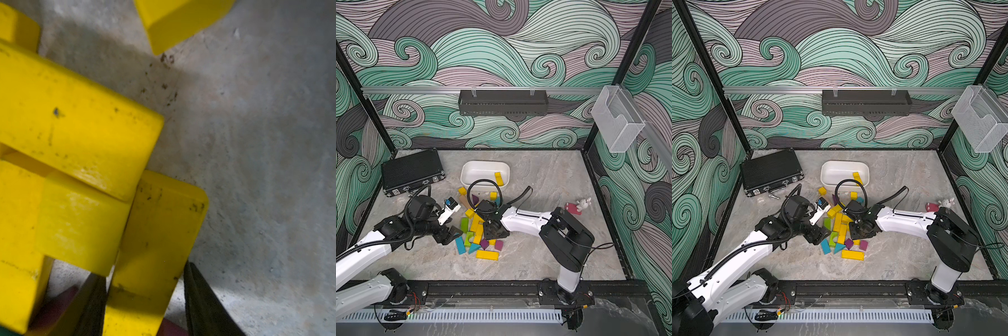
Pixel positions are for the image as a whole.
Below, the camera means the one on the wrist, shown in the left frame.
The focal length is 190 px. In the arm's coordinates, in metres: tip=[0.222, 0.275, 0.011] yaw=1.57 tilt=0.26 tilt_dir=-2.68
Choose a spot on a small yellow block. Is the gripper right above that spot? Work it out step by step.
Small yellow block: at (80, 224)
Where the gripper would land: (141, 273)
Gap right in the picture ≈ -0.021 m
Gap up in the picture ≈ 0.035 m
Picture right, in the arm's axes = (cos(yaw), sin(yaw)) = (cos(1.57), sin(1.57)) = (0.001, 1.000)
Picture up, in the arm's axes = (-sin(yaw), cos(yaw)) = (-1.000, 0.001)
Move = gap right × picture right + gap up × picture up = -0.021 × (0.001, 1.000) + 0.035 × (-1.000, 0.001) = (-0.035, -0.021) m
New position = tip + move = (0.222, 0.275) + (-0.035, -0.021) = (0.187, 0.254) m
Length of the move = √((-0.035)² + (-0.021)²) = 0.041 m
Lined up (within 0.02 m)? 0.041 ≥ 0.02, so no
